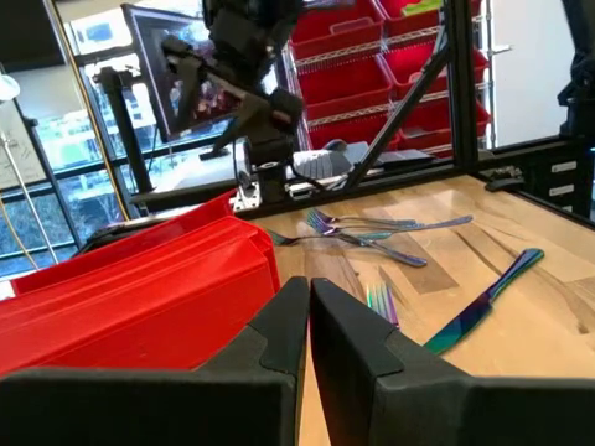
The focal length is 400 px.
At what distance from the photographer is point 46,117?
312.5 cm

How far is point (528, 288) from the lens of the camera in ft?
1.347

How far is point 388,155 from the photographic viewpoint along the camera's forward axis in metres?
0.998

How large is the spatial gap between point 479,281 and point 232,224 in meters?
0.276

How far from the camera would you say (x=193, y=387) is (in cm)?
3.5

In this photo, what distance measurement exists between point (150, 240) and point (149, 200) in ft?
2.690

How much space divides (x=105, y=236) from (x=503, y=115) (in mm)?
3349

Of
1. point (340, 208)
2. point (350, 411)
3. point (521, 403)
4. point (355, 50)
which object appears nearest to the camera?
point (521, 403)

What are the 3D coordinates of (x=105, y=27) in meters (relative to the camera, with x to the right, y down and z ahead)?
(-1.546, -1.573, 3.128)

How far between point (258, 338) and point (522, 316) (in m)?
0.374

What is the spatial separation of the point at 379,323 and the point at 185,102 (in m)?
0.440

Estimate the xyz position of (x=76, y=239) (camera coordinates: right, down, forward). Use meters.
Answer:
(-1.966, 0.149, 3.422)

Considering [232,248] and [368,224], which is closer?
[232,248]

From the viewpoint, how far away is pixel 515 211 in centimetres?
59.4

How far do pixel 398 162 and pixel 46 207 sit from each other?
3382mm

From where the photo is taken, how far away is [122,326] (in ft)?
1.066

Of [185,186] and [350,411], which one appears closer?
[350,411]

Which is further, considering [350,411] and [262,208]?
[262,208]

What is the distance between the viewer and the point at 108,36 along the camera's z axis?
123.80 inches

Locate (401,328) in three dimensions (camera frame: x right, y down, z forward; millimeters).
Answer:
(97, 100, 385)

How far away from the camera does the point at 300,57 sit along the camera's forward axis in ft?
9.502

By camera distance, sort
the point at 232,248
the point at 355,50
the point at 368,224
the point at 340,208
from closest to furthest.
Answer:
the point at 232,248 < the point at 368,224 < the point at 340,208 < the point at 355,50

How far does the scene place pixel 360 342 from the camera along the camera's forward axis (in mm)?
70
